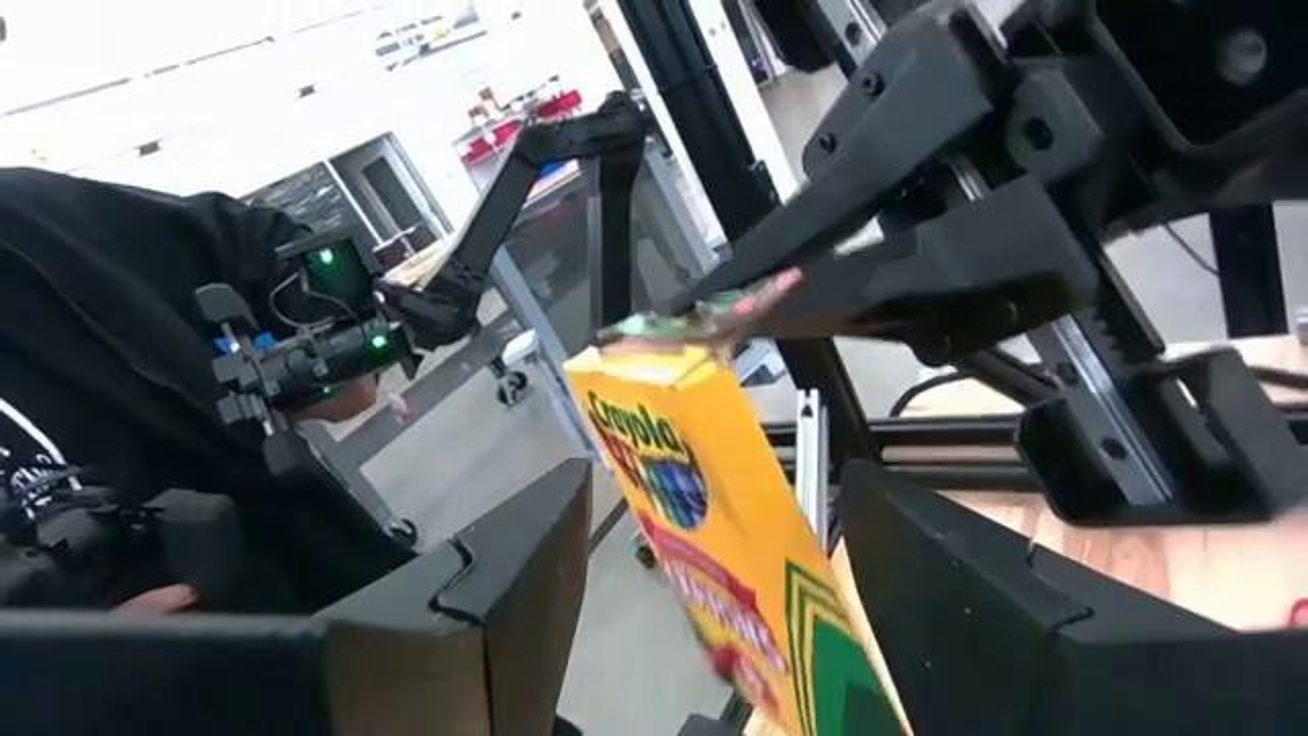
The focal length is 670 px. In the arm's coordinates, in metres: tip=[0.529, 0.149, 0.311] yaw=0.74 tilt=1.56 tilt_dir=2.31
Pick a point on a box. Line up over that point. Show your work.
Box: at (704, 491)
Going straight down, the gripper lands at: (719, 483)
Error right in the picture ≈ -0.003 m
Error up in the picture ≈ 0.000 m
Picture right, in the arm's axes = (cos(yaw), sin(yaw)) = (cos(0.74), sin(0.74)) = (0.738, 0.674)
Picture up, in the arm's axes = (-sin(yaw), cos(yaw)) = (-0.674, 0.738)
Move = error right × picture right + error up × picture up = -0.003 × (0.738, 0.674) + 0.000 × (-0.674, 0.738) = (-0.002, -0.002) m
Goal = tip + move = (0.529, 0.149) + (-0.002, -0.002) = (0.527, 0.147) m
Length of the move = √((-0.002)² + (-0.002)²) = 0.003 m
Lined up to begin with (within 0.02 m)? 0.003 < 0.02, so yes
